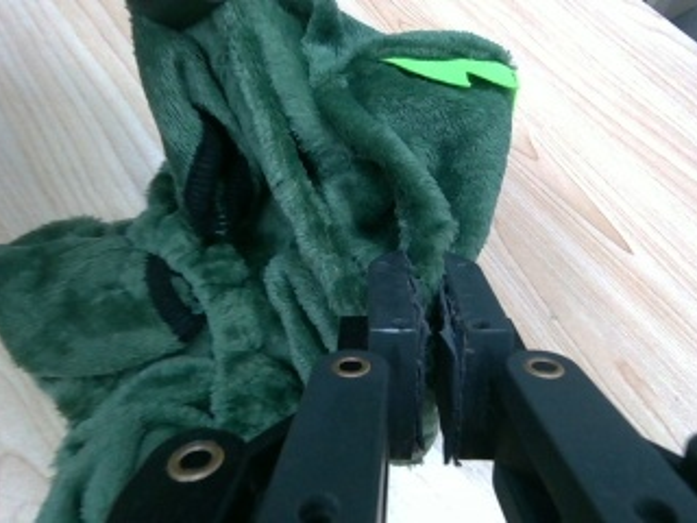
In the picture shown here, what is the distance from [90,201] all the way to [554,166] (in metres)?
0.240

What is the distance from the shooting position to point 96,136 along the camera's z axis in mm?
246

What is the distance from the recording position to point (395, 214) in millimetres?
115

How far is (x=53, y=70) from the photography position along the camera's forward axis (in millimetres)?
264

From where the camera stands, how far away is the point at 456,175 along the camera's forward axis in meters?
0.109

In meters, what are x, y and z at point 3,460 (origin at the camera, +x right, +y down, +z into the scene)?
(-0.123, 0.072, 0.178)

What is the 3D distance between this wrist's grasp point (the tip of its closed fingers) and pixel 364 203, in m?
0.025

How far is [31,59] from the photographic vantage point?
0.873 feet

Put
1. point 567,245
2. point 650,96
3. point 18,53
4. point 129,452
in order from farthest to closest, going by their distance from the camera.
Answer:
point 650,96 → point 18,53 → point 567,245 → point 129,452

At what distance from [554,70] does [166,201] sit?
25.1cm

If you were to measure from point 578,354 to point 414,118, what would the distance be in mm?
156

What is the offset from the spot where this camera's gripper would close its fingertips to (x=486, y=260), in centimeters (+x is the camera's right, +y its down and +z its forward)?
(5.2, -0.7, 11.8)

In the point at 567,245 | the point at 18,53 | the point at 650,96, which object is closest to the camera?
the point at 567,245

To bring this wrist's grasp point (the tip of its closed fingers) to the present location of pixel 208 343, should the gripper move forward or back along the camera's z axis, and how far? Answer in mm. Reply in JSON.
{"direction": "forward", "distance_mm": 65}

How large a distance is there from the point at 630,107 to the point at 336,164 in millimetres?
258

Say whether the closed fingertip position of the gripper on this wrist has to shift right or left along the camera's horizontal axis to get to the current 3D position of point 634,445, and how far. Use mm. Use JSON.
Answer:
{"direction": "right", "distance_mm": 17}

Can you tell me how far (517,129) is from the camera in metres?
0.271

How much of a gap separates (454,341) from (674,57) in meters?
0.349

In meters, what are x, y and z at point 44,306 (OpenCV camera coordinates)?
(-0.107, 0.016, 0.175)

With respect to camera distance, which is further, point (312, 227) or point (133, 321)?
point (133, 321)

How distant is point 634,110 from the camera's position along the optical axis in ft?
0.940

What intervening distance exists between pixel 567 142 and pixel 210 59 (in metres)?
0.213

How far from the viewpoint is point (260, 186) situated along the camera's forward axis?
0.168m

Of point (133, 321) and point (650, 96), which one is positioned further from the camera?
point (650, 96)

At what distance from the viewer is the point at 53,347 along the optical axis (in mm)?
169

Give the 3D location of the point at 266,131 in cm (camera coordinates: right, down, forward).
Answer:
(-2.0, -3.3, 12.1)

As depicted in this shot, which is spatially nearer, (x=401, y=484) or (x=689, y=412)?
(x=401, y=484)
